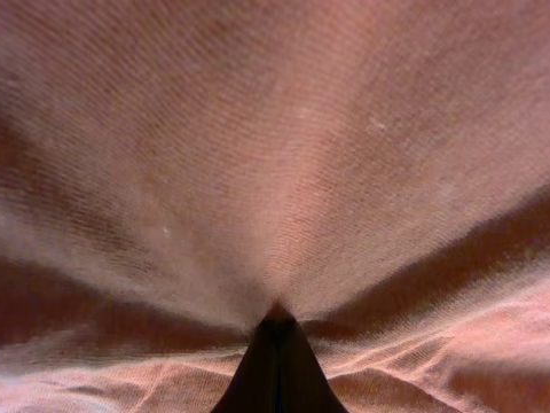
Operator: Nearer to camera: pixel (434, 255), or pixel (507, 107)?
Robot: Pixel (507, 107)
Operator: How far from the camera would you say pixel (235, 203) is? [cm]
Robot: 7.1 cm
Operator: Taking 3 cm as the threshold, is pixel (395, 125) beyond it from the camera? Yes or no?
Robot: Yes
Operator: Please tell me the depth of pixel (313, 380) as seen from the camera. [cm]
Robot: 6.4 cm
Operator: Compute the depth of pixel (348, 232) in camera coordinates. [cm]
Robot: 7.8 cm
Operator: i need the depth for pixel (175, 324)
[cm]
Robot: 9.5 cm
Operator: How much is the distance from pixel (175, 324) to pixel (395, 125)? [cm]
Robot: 7.1 cm
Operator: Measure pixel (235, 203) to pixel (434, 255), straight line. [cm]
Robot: 4.9 cm
